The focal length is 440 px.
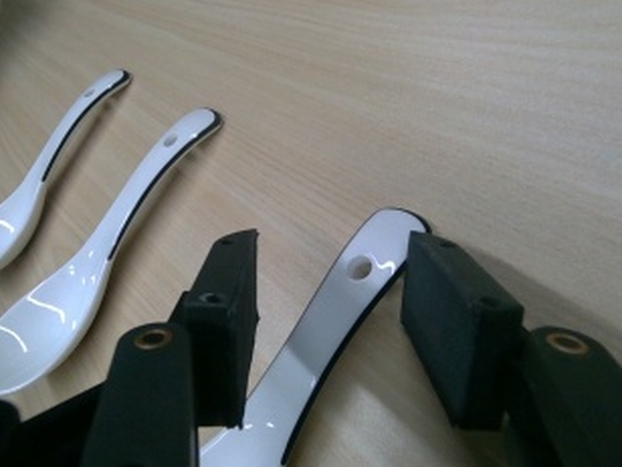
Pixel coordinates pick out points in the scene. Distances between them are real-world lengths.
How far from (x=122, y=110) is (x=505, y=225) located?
0.607 feet

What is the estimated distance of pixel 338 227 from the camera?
0.130 meters

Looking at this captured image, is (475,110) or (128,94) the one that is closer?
(475,110)

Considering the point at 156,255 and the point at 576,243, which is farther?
the point at 156,255

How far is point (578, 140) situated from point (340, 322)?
0.234ft

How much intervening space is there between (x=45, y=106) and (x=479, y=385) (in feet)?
0.940

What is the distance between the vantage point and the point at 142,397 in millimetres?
55

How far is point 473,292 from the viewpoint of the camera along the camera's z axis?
70mm

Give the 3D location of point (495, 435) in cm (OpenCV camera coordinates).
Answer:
(3.2, 3.6, 7.9)

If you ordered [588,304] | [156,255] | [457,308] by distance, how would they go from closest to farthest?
[457,308] < [588,304] < [156,255]

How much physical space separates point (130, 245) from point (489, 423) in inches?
5.77

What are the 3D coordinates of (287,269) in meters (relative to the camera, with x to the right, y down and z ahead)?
(-0.007, 0.011, 0.133)

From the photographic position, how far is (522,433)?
6.5 cm

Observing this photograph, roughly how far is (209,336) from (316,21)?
134 mm

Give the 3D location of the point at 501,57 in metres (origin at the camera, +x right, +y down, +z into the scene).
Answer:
(0.052, -0.048, 0.122)

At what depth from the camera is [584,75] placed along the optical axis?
0.358 feet

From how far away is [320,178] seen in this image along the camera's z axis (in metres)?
0.139

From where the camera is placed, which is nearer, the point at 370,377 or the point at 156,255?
the point at 370,377

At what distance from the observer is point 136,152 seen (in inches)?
7.62

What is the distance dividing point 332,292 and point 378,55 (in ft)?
0.258

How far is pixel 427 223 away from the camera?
4.59 inches

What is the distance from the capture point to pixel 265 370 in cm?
11.9

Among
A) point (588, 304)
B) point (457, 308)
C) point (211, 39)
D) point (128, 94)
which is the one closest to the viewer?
point (457, 308)
